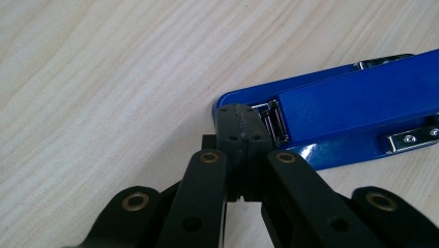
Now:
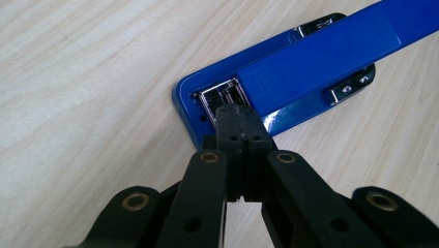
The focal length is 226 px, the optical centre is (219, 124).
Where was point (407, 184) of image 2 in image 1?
out of view
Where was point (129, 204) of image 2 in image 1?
on the gripper
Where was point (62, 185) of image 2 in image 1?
hidden
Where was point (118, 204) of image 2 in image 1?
on the gripper
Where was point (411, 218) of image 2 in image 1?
on the gripper
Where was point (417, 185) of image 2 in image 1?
out of view
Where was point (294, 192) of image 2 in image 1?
on the gripper
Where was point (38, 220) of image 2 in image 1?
out of view
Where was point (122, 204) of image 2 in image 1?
on the gripper
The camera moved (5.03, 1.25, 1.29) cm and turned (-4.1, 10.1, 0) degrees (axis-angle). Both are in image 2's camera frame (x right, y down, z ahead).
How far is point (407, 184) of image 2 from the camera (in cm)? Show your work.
Same point in image 1: out of view, so can't triangulate
Depth ≈ 16.3 cm
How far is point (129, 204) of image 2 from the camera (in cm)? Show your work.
Same point in image 1: it moves with the camera, so can't triangulate
Depth ≈ 5.9 cm
